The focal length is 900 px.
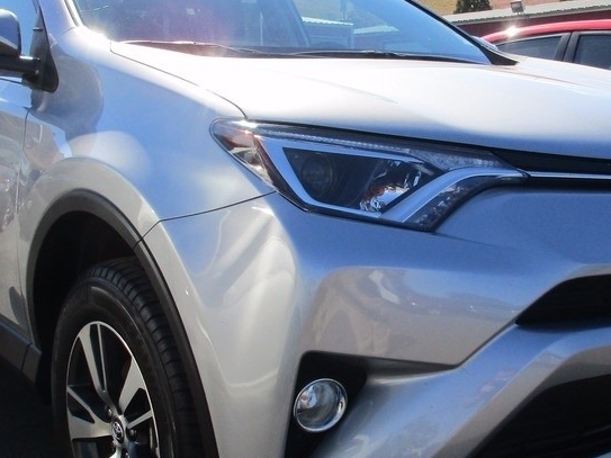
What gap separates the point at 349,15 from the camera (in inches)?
125

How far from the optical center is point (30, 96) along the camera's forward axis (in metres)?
2.55

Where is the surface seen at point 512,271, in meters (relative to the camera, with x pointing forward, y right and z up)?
(1.69, 0.39, -0.08)

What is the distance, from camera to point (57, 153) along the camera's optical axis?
232 cm

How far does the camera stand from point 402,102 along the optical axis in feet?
6.39

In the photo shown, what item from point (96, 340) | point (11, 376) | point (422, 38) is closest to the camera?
point (96, 340)

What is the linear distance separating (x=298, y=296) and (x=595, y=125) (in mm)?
854

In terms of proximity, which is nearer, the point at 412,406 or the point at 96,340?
the point at 412,406

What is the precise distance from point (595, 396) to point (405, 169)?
0.59 meters

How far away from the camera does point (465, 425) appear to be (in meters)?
1.64

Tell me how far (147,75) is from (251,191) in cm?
54

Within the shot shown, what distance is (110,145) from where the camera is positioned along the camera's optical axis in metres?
2.12

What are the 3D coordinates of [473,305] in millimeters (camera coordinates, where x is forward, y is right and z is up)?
(1663, 310, -141)

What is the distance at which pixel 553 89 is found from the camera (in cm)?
231

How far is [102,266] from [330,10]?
150 centimetres

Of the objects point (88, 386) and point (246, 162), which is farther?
point (88, 386)

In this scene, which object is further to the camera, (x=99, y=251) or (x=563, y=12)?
(x=563, y=12)

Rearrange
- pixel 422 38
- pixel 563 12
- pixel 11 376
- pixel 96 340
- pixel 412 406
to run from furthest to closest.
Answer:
pixel 563 12, pixel 11 376, pixel 422 38, pixel 96 340, pixel 412 406

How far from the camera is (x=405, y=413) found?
166cm

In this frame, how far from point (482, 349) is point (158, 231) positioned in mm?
706

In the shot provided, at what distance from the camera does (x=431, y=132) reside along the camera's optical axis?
183 cm

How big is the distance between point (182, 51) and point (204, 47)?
9 centimetres

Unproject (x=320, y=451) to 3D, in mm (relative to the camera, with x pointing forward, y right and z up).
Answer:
(1723, 28, -423)
